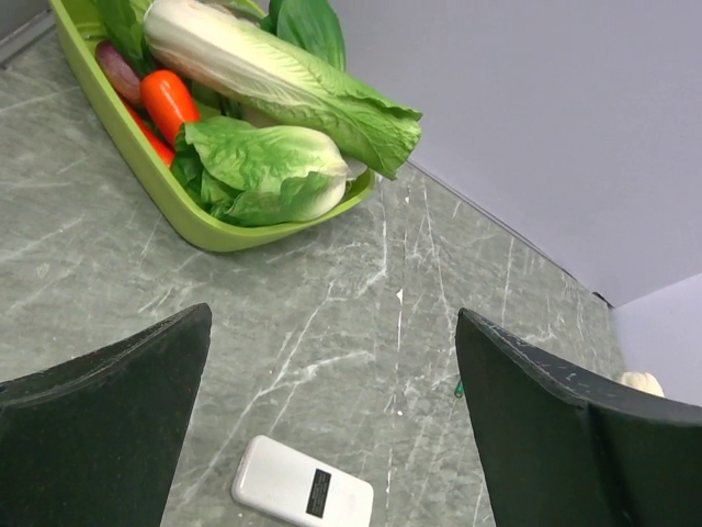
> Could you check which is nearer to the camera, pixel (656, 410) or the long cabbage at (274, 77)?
Pixel (656, 410)
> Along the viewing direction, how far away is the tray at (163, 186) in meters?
0.383 m
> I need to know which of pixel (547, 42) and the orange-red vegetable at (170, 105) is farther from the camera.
Pixel (547, 42)
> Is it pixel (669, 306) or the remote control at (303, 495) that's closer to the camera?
The remote control at (303, 495)
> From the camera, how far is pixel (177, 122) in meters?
0.413 m
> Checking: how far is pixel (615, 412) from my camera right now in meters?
0.063 m
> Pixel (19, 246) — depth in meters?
0.351 m
